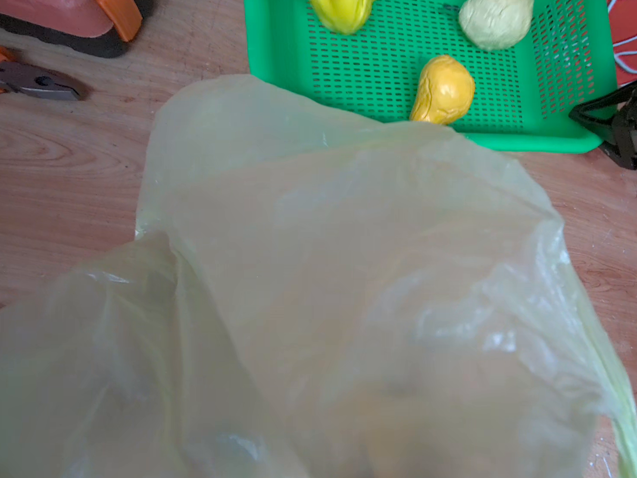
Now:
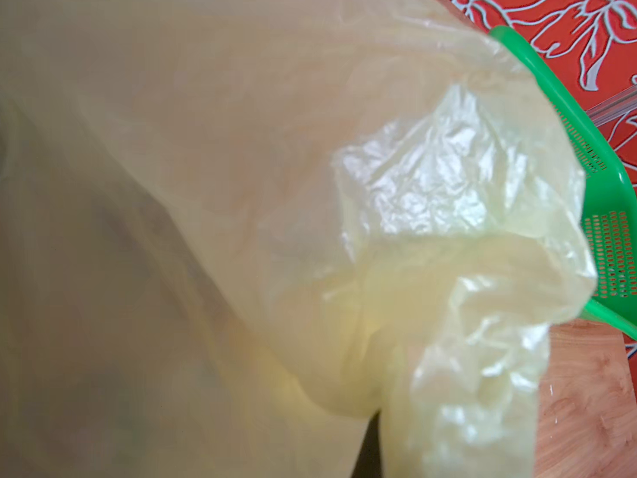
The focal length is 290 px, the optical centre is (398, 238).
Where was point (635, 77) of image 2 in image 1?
out of view
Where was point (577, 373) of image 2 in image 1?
out of view
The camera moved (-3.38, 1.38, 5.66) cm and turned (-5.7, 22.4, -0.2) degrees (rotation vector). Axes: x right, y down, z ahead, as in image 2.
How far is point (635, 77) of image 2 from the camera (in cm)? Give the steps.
Match in image 1: out of view, so can't triangulate
Estimated depth ≈ 60.4 cm
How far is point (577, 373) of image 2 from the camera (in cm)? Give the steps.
Match in image 1: out of view, so can't triangulate
Estimated depth ≈ 42.6 cm
